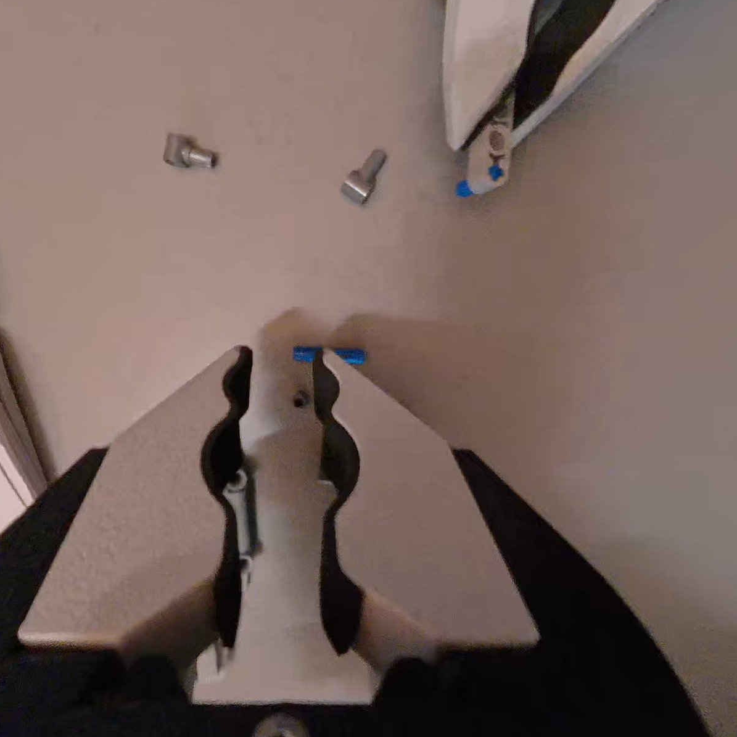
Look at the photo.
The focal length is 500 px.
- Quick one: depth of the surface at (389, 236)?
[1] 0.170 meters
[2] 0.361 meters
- 1
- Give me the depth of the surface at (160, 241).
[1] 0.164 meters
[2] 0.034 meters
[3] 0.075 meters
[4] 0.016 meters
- 1
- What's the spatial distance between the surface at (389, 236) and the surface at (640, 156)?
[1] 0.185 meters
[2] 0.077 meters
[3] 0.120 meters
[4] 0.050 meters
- 2
